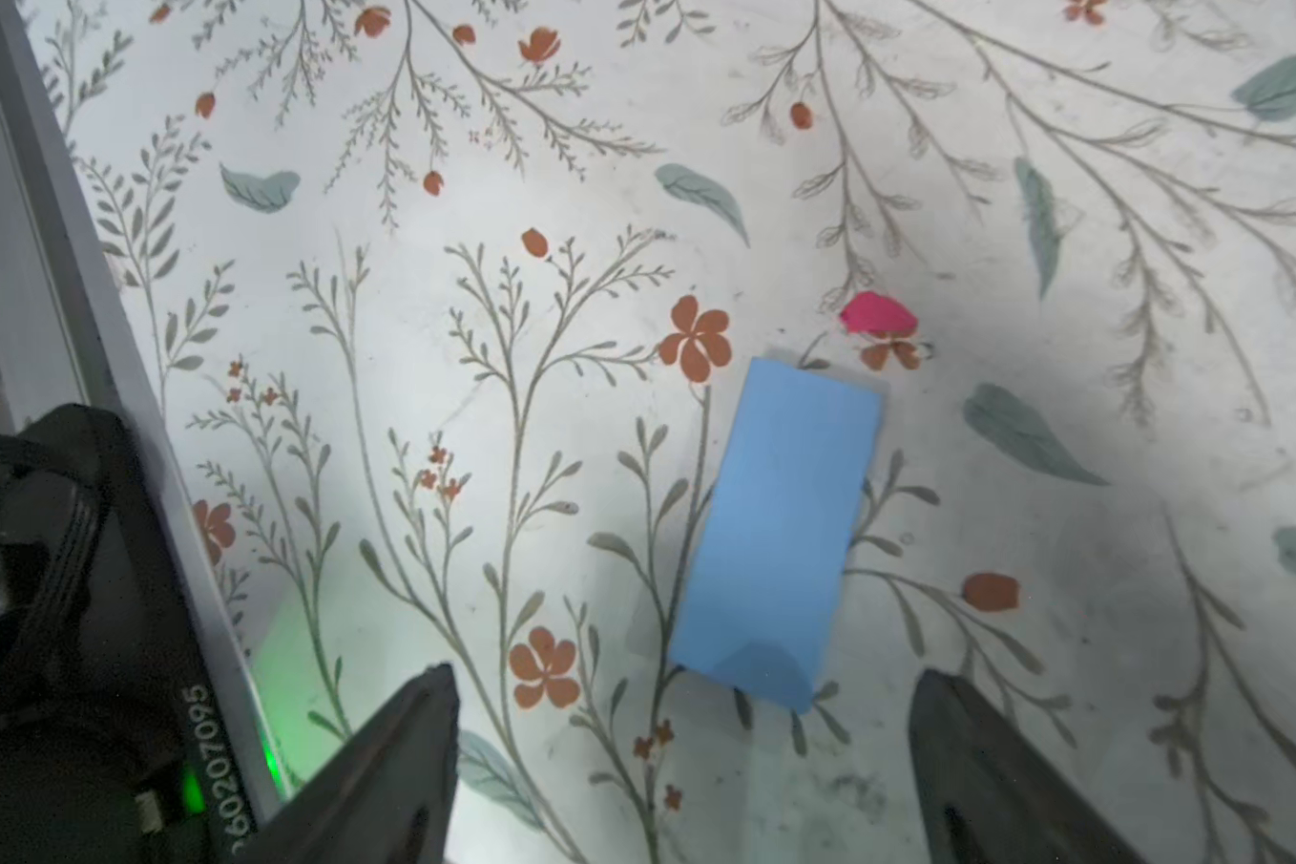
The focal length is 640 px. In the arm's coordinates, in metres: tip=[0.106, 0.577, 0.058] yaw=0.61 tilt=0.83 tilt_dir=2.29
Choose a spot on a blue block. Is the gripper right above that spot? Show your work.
Blue block: pixel (762, 591)
Where the gripper would land: (714, 687)
Error right in the image ≈ 0.010 m
Error up in the image ≈ 0.016 m
Image right, in the arm's axes = (cos(yaw), sin(yaw)) = (cos(0.61), sin(0.61)) = (0.820, 0.573)
Image up, in the arm's axes = (-sin(yaw), cos(yaw)) = (-0.573, 0.820)
Move = error right × image right + error up × image up = 0.010 × (0.820, 0.573) + 0.016 × (-0.573, 0.820) = (-0.001, 0.019) m
New position = tip + move = (0.106, 0.577) + (-0.001, 0.019) = (0.105, 0.596) m
Length of the move = √((-0.001)² + 0.019²) = 0.019 m
Lined up (within 0.02 m)? 0.019 < 0.02, so yes
